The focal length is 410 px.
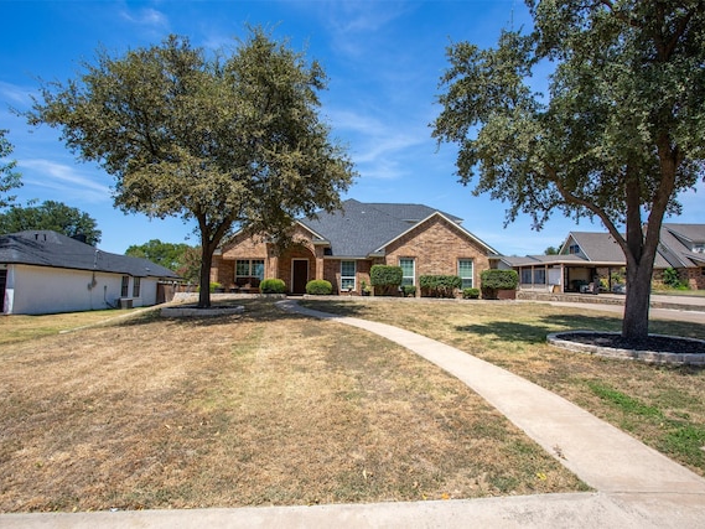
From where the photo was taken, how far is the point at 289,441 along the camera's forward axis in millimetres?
4239

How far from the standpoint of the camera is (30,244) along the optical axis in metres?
22.1

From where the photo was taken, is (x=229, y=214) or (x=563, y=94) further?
(x=229, y=214)

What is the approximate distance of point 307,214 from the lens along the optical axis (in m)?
15.8

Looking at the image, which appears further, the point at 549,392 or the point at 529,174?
the point at 529,174

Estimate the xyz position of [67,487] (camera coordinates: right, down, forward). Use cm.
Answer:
(-238, 187, 339)

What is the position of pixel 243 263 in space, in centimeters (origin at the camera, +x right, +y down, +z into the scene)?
(-719, -8, 2678)

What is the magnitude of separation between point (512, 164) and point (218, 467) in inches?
341

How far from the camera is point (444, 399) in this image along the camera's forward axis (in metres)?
5.50

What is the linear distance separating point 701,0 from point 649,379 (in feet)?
23.6

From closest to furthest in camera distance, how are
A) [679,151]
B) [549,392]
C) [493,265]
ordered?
1. [549,392]
2. [679,151]
3. [493,265]

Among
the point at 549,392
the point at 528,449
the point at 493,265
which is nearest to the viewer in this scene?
the point at 528,449

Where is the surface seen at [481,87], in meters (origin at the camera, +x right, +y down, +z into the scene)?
(3.29, -4.52, 10.40)

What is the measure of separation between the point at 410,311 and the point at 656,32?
10991 mm

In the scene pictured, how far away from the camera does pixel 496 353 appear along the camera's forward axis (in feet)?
27.5

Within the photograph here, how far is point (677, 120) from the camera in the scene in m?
7.73

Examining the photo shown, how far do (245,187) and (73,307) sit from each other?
16544 millimetres

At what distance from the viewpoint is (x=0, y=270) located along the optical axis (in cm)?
1925

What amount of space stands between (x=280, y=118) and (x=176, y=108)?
3.49 m

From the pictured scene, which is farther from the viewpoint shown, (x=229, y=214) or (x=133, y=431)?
(x=229, y=214)

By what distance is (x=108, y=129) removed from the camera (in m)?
13.3

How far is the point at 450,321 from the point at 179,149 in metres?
10.4

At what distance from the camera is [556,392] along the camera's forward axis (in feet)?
19.3
